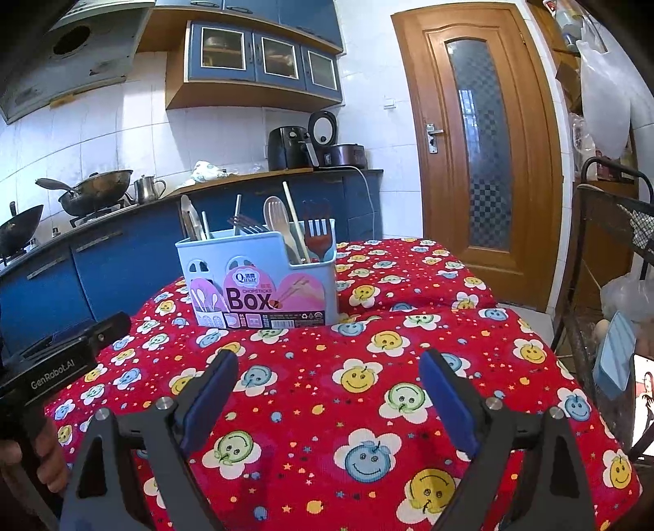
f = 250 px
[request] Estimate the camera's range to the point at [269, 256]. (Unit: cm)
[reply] That's 24.9cm.
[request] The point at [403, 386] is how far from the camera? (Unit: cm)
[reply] Around 17.1cm.
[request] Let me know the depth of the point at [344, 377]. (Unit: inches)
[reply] Its depth is about 7.5in.
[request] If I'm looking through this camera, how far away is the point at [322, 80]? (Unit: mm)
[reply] The camera is 1220mm from the point at [322, 80].
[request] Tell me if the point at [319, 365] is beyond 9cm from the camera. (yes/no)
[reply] yes
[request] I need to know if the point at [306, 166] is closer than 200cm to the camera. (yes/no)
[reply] yes
